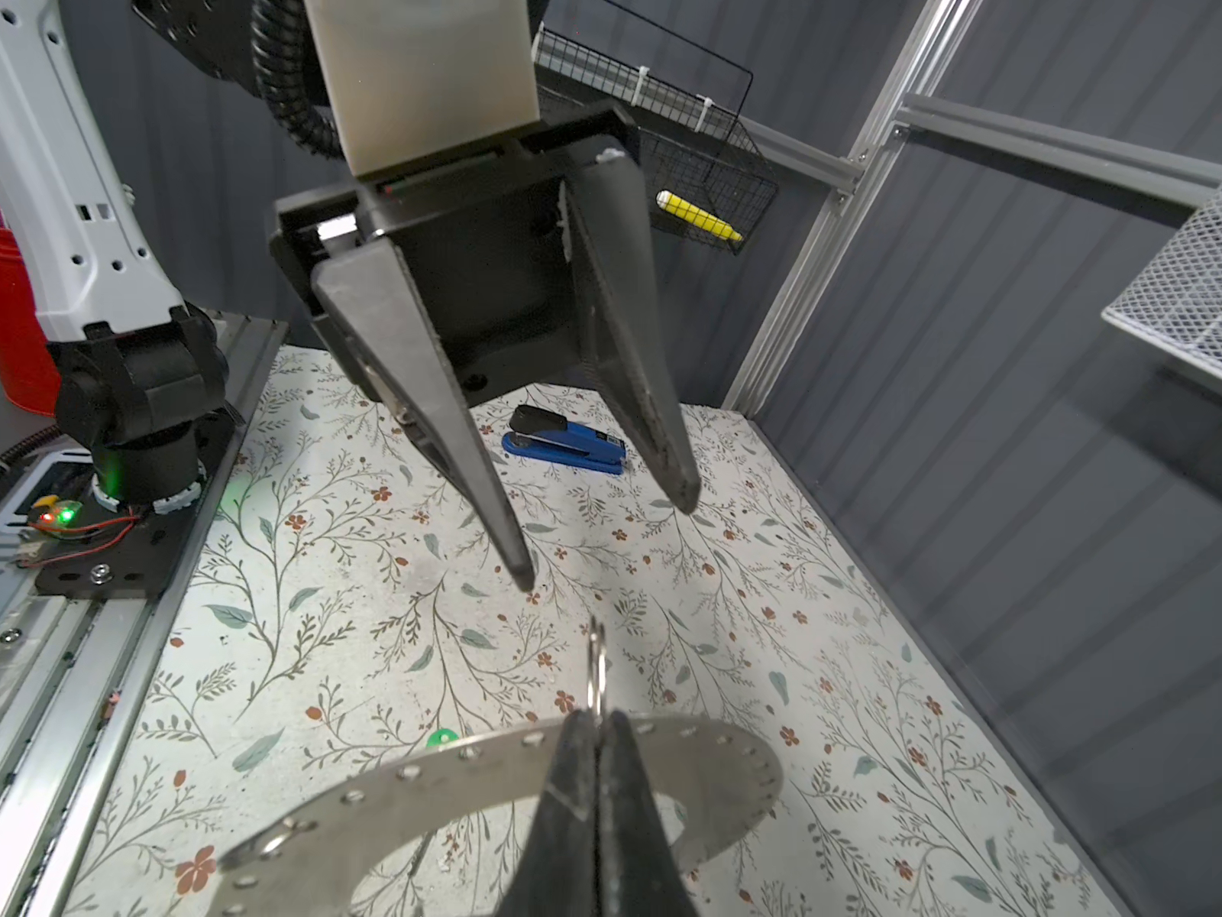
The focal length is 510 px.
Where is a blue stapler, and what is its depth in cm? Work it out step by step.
Pixel: (546, 437)
Endpoints: (510, 427), (624, 450)
Apparent size = sqrt((624 - 510)^2 + (450 - 427)^2) = 116 px
True size ≈ 14.2 cm
Distance = focal length * true size / apparent size = 510 * 14.2 / 116 = 62.4 cm
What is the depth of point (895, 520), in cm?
67.6
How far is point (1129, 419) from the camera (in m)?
0.47
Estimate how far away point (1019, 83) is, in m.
0.58
